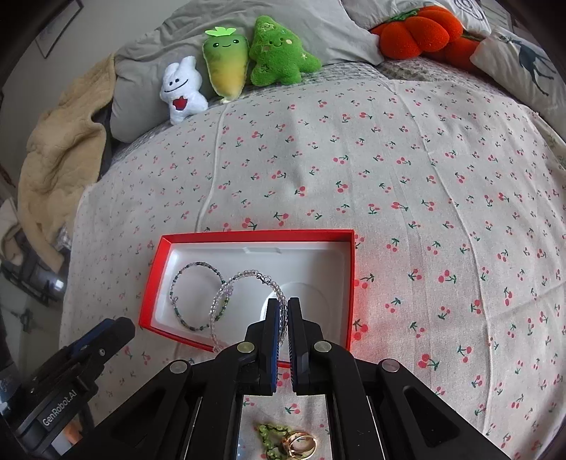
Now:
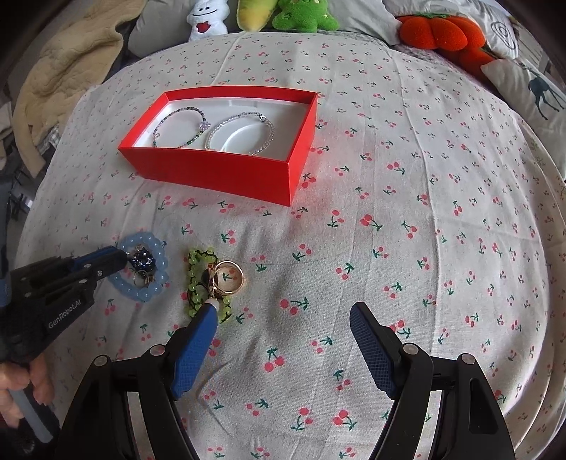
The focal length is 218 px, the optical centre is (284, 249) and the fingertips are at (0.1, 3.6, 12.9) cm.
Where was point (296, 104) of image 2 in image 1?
[330, 246]
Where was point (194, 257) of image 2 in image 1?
[265, 432]
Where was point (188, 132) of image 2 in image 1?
[207, 291]
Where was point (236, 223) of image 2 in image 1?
[297, 397]
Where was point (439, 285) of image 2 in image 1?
[490, 392]
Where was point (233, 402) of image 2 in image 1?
out of view
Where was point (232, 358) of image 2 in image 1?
out of view
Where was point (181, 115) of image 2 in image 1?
[193, 272]
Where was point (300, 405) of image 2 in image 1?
out of view
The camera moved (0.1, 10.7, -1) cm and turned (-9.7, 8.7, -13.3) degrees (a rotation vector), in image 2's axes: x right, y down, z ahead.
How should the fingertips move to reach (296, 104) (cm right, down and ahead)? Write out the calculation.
In image 1: (330, 246)
Lens distortion: too large to triangulate
Depth ~ 16.5 cm
Right of the camera ~ 1.1 cm
Down from the camera ~ -13.0 cm
Offset = (right, down, depth) - fingertips = (1.1, -13.0, 16.5) - (0.1, 3.6, 12.9) = (1.0, -16.6, 3.6) cm
Between the fingers? no
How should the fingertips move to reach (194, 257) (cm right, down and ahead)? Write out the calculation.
In image 1: (265, 432)
Lens distortion: too large to triangulate
Depth ~ 15.6 cm
Right of the camera ~ -6.9 cm
Down from the camera ~ 0.7 cm
Offset = (right, down, depth) - fingertips = (-6.9, 0.7, 15.6) - (0.1, 3.6, 12.9) = (-7.0, -2.9, 2.7) cm
Between the fingers? no
